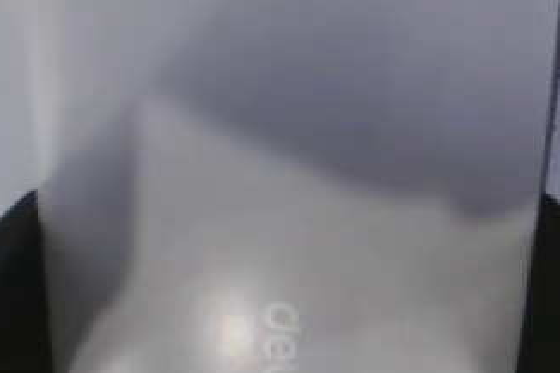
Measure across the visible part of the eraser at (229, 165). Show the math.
Physical size ≈ 5.9 cm
Edges: (54, 164), (542, 167)
Apparent size = √((542 - 54)² + (167 - 164)²) = 488 px
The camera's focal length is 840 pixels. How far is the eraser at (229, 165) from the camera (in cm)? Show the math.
Depth = focal length × physical size / apparent size = 840 × 5.9 / 488 = 10.2 cm
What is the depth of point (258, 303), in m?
0.107
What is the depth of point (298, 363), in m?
0.111
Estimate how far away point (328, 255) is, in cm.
10.5
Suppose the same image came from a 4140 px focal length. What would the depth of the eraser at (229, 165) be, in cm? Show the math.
Depth = focal length × physical size / apparent size = 4140 × 5.9 / 488 = 50.1 cm
